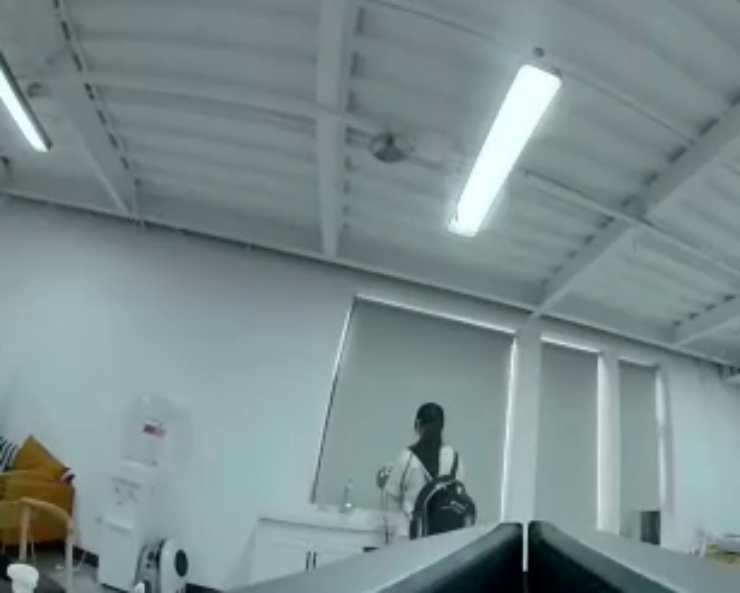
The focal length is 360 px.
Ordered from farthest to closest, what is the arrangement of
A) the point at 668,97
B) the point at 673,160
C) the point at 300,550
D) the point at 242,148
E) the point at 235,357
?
the point at 235,357 > the point at 242,148 > the point at 300,550 > the point at 673,160 > the point at 668,97

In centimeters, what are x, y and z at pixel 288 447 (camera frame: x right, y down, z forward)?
(-86.2, 142.4, 357.6)

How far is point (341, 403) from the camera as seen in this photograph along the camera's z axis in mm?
3819

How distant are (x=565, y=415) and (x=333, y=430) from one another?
8.705 feet

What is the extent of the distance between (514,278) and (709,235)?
2.147 metres

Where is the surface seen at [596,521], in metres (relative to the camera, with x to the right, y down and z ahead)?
(2.445, 2.676, 3.154)

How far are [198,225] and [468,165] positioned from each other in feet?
9.515

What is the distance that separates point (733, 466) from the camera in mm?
3061

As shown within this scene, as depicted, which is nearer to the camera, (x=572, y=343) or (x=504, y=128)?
(x=504, y=128)

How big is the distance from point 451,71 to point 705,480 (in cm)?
558.4

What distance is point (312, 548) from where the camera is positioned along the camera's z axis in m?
2.557

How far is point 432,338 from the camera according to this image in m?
4.144

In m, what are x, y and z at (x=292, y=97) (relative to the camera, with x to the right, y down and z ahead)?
(-0.619, -1.404, 2.669)

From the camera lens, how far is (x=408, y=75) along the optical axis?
2.268m

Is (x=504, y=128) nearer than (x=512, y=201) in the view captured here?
Yes

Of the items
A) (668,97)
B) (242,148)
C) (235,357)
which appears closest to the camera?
(668,97)

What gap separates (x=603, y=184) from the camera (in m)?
2.413

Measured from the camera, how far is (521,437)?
3.553m

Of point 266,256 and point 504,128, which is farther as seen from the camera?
point 266,256

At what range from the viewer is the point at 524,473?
132.55 inches

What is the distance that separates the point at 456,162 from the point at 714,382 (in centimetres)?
514.9

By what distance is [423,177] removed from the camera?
3.018m

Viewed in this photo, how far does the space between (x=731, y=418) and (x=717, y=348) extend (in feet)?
4.083
